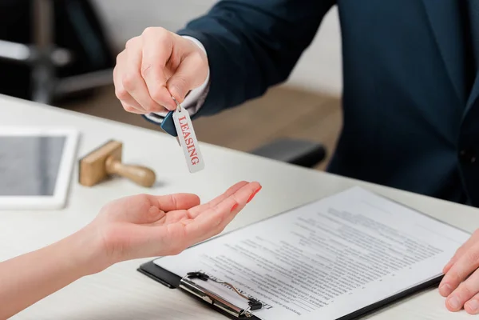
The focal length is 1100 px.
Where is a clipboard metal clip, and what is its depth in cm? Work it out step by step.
Pixel: (216, 298)
Edge pixels: (181, 279), (259, 309)
Apparent size = √((259 - 181)² + (309 - 279)²) = 84 px
Actual size ≈ 8.9 cm
Distance = focal length × actual size / apparent size = 1100 × 8.9 / 84 = 116.5 cm
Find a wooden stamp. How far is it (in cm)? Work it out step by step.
Pixel: (112, 166)
Edge pixels: (80, 162), (155, 174)
Apparent size = √((155 - 80)² + (174 - 162)²) = 76 px
Actual size ≈ 9.9 cm
Distance = focal length × actual size / apparent size = 1100 × 9.9 / 76 = 143.3 cm
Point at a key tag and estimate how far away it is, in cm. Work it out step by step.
Pixel: (188, 138)
Edge pixels: (174, 98), (197, 171)
Apparent size = √((197 - 174)² + (171 - 98)²) = 77 px
Actual size ≈ 8.7 cm
Distance = focal length × actual size / apparent size = 1100 × 8.7 / 77 = 124.3 cm
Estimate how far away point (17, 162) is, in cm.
147.2
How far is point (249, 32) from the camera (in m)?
1.619
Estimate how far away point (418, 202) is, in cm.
142.0
